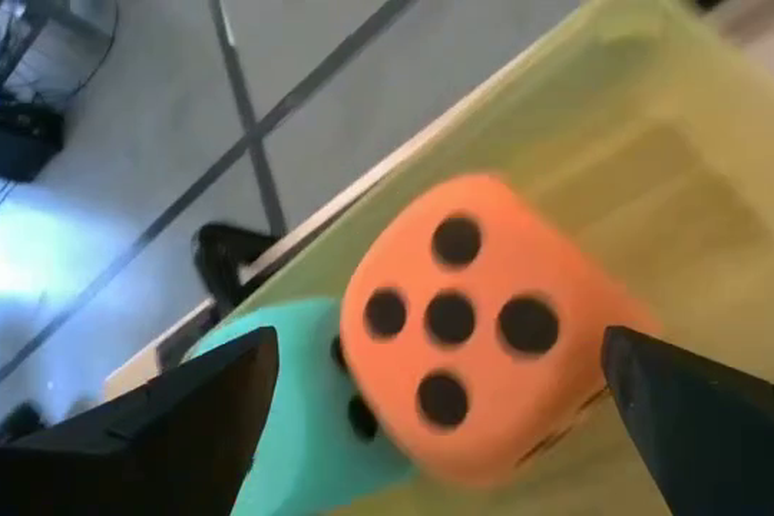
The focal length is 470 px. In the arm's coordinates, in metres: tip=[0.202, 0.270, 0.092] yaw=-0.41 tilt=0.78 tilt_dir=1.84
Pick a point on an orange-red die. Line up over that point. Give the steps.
Orange-red die: at (467, 344)
Where the gripper would land: (477, 346)
Offset right in the image ≈ -0.002 m
Offset up in the image ≈ 0.000 m
Image right, in the arm's axes = (cos(yaw), sin(yaw)) = (cos(-0.41), sin(-0.41)) = (0.917, -0.399)
Image up, in the arm's axes = (-sin(yaw), cos(yaw)) = (0.399, 0.917)
Move = offset right * image right + offset up * image up = -0.002 * (0.917, -0.399) + 0.000 * (0.399, 0.917) = (-0.002, 0.001) m
New position = tip + move = (0.202, 0.270) + (-0.002, 0.001) = (0.200, 0.271) m
Distance to move = sqrt((-0.002)^2 + 0.001^2) = 0.002 m
Lined up to begin with (within 0.02 m)? 0.002 < 0.02, so yes
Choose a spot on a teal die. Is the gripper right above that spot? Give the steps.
Teal die: at (306, 384)
Where the gripper would land: (477, 346)
Offset right in the image ≈ -0.067 m
Offset up in the image ≈ -0.012 m
Image right, in the arm's axes = (cos(yaw), sin(yaw)) = (cos(-0.41), sin(-0.41)) = (0.917, -0.399)
Image up, in the arm's axes = (-sin(yaw), cos(yaw)) = (0.399, 0.917)
Move = offset right * image right + offset up * image up = -0.067 * (0.917, -0.399) + (-0.012) * (0.399, 0.917) = (-0.066, 0.016) m
New position = tip + move = (0.202, 0.270) + (-0.066, 0.016) = (0.136, 0.286) m
Distance to move = sqrt((-0.066)^2 + 0.016^2) = 0.068 m
Lined up (within 0.02 m)? 0.068 >= 0.02, so no
